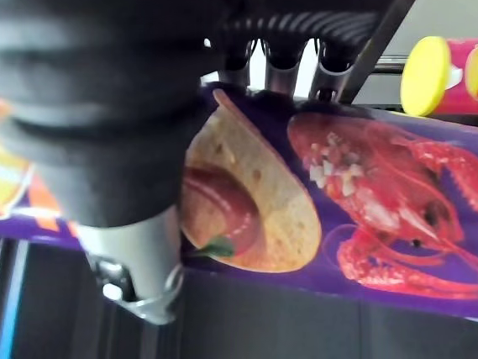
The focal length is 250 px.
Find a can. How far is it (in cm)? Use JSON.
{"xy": [451, 76], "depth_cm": 21.1}
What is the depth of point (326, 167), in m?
0.084
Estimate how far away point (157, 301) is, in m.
0.077
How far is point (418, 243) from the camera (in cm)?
8.5
